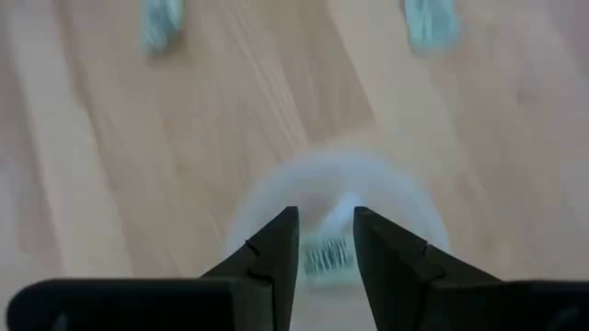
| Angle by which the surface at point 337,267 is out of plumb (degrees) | 89 |
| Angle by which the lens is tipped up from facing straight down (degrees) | 11 |
